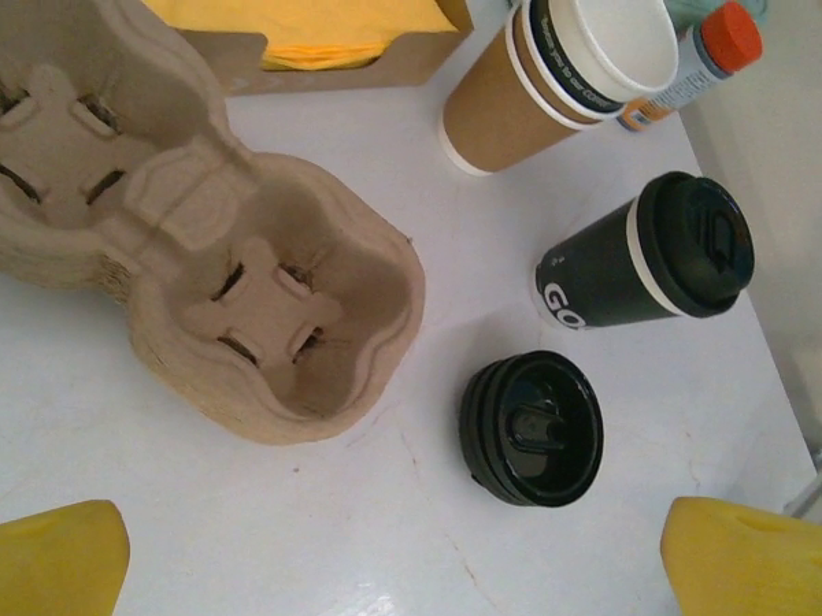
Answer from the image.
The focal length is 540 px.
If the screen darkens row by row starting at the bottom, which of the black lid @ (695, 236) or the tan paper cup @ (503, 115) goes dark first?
The black lid

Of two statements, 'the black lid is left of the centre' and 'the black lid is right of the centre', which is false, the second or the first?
The first

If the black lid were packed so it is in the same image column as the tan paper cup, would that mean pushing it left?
Yes

